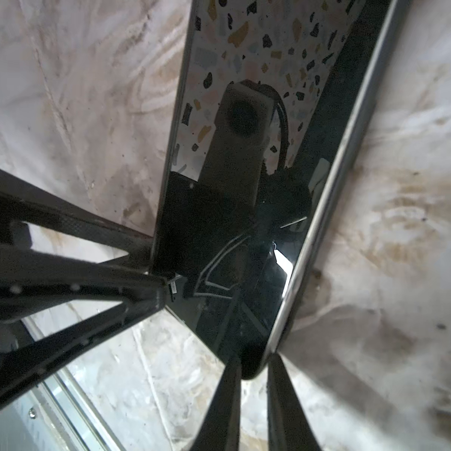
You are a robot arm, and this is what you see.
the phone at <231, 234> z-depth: 10 centimetres.
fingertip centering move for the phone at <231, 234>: Left by 1 centimetre; up by 4 centimetres.
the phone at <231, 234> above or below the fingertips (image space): Above.
